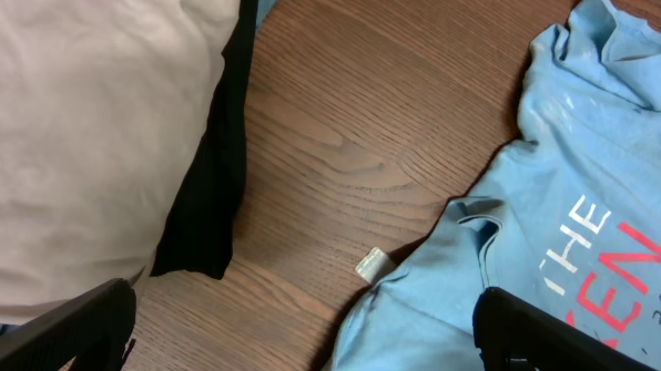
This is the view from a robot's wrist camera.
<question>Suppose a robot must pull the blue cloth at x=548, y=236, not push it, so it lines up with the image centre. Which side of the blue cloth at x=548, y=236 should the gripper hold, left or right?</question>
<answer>left</answer>
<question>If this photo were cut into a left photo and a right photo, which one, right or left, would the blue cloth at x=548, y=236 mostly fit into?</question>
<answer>right</answer>
